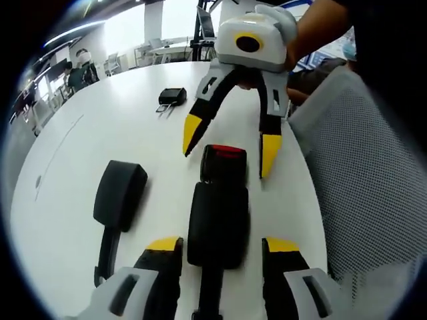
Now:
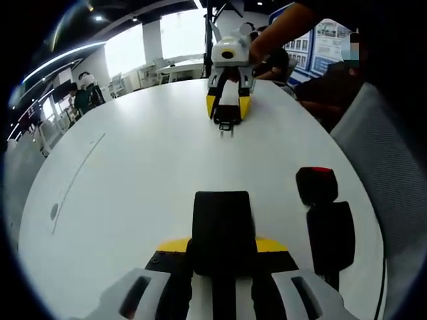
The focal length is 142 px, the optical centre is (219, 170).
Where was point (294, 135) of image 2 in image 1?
[236, 115]
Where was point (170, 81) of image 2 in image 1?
[163, 61]
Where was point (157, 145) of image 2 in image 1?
[114, 123]
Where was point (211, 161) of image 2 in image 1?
[143, 136]
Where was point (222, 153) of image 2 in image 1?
[155, 129]
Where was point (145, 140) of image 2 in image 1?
[107, 119]
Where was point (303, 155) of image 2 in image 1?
[235, 134]
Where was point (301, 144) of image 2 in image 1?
[240, 124]
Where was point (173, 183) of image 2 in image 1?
[112, 153]
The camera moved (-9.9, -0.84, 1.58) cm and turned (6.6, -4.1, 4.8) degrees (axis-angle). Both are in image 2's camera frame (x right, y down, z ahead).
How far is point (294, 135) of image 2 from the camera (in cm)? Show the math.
Match in image 1: (236, 115)
Lens distortion: too large to triangulate
Depth ≈ 23.4 cm
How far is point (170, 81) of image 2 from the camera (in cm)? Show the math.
Match in image 1: (163, 61)
Lens distortion: too large to triangulate
Depth ≈ 163.0 cm
